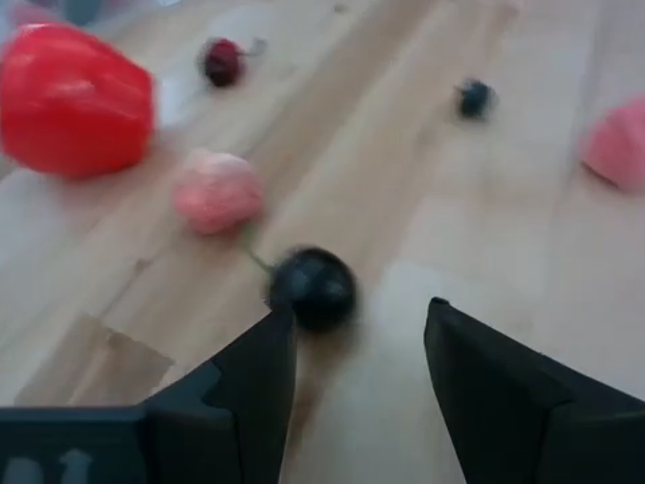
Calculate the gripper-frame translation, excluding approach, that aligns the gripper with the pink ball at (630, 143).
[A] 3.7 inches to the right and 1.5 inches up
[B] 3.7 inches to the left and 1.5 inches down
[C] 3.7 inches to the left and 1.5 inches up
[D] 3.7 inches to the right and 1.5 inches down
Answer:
[A]
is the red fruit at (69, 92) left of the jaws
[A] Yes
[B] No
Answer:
[A]
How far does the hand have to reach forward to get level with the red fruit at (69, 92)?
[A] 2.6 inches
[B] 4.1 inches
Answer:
[A]
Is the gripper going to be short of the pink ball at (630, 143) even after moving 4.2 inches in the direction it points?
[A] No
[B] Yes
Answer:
[A]
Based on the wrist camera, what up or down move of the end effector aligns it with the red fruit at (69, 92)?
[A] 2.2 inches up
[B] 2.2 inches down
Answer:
[A]
